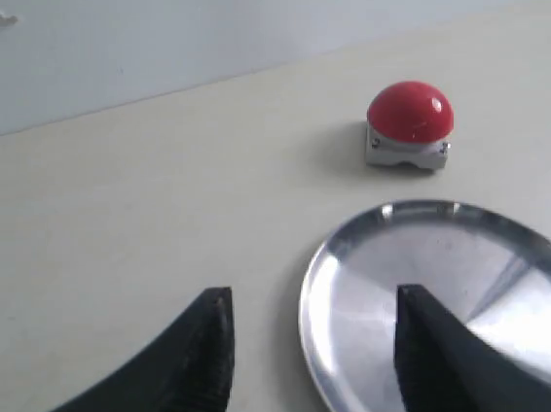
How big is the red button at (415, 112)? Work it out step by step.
Actual size ≈ 8.7 cm
Endpoints: (368, 112), (452, 112)
Size in the image = 452 - 368 = 84 px
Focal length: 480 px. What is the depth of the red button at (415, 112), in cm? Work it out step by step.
Depth = focal length · actual size / size in the image = 480 · 8.7 / 84 = 49.7 cm
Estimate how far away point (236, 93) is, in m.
0.595
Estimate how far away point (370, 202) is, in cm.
48.4
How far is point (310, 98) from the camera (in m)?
0.598
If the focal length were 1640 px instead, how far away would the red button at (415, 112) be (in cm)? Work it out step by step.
Depth = focal length · actual size / size in the image = 1640 · 8.7 / 84 = 169.9 cm
